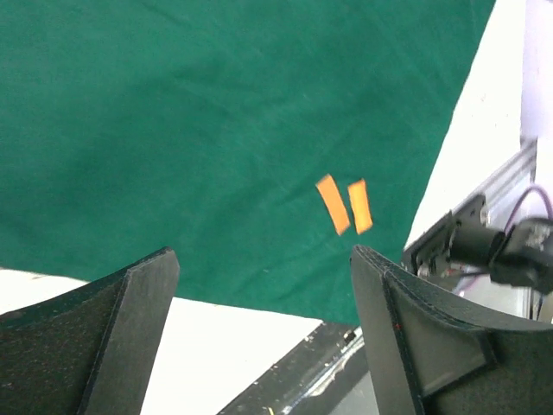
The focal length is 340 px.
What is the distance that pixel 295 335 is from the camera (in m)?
0.347

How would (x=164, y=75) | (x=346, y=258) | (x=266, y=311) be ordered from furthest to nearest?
(x=346, y=258) > (x=266, y=311) > (x=164, y=75)

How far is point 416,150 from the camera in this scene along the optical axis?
40.5 centimetres

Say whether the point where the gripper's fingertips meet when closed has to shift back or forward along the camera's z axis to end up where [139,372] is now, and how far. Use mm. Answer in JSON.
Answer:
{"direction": "back", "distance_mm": 44}

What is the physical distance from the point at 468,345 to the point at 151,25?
0.758 ft

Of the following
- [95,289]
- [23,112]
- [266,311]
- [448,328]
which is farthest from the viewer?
[266,311]

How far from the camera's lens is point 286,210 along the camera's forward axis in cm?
30.1

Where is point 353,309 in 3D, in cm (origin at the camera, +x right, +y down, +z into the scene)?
(8.5, 11.2, 38.7)

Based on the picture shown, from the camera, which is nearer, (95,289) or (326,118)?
(95,289)

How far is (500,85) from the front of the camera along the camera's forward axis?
0.517m

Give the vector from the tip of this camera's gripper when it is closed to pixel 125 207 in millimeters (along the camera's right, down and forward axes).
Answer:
(-92, -21, 68)

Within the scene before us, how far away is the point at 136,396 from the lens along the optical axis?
103mm

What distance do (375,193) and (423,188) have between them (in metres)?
0.098

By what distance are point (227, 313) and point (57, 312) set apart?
22.1 centimetres

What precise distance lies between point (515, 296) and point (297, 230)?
67.3cm

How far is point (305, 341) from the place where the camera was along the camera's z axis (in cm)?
35.7

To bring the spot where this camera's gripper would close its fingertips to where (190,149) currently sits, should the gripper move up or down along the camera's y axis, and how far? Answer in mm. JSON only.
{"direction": "up", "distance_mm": 63}

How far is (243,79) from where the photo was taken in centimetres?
25.1

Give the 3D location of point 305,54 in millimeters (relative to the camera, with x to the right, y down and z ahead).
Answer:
(21, -131, 281)

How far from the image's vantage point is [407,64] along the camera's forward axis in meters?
0.363

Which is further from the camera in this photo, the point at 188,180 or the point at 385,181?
the point at 385,181

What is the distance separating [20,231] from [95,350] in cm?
14.6

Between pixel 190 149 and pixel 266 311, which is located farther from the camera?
pixel 266 311

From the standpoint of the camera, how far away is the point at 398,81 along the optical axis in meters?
0.360

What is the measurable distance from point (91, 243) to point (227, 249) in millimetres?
99

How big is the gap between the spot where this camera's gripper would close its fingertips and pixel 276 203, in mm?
146

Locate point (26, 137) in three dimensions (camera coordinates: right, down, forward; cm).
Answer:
(-13.6, -4.0, 17.9)
